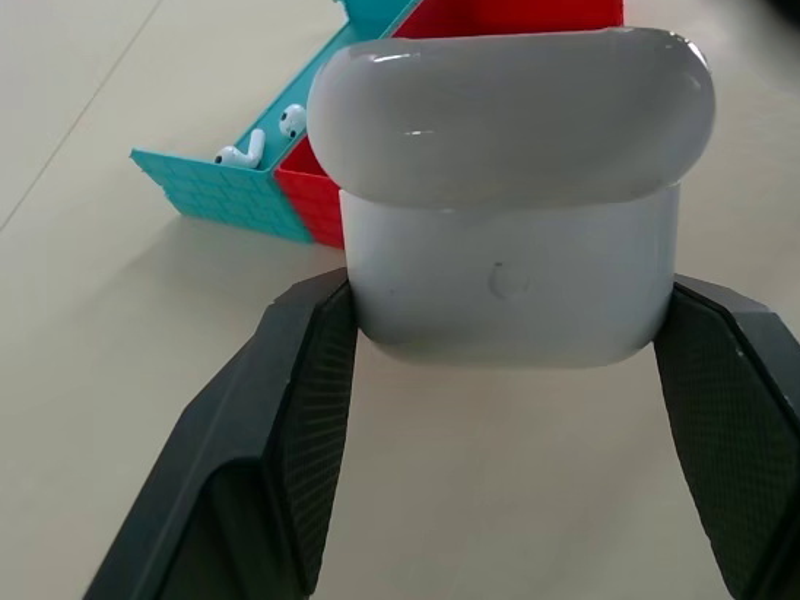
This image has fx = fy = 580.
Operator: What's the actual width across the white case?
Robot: 50 mm
